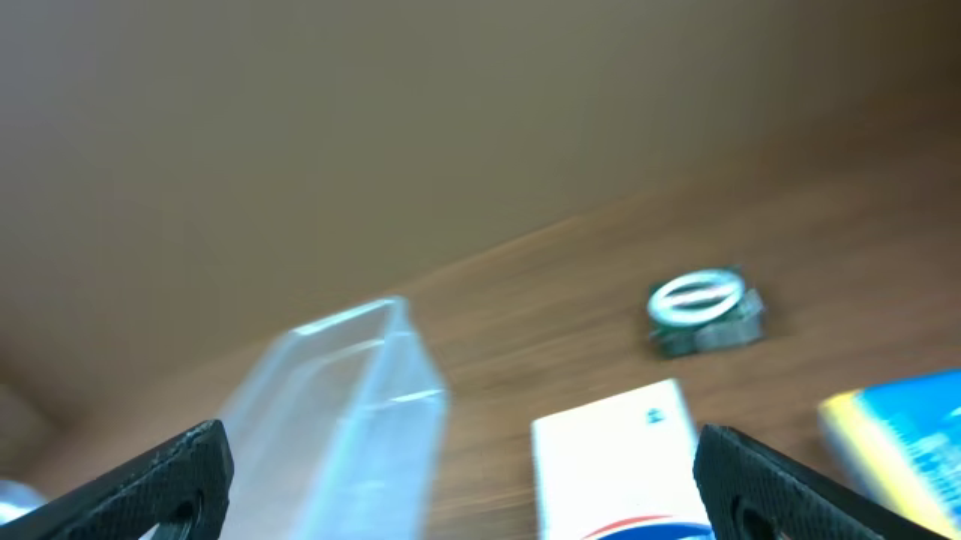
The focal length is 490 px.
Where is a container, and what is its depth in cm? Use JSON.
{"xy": [319, 422], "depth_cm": 43.8}
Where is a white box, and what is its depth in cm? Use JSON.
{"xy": [616, 444], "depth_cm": 25.5}
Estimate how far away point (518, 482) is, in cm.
31.4
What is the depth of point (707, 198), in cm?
50.4
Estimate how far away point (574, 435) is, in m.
0.274
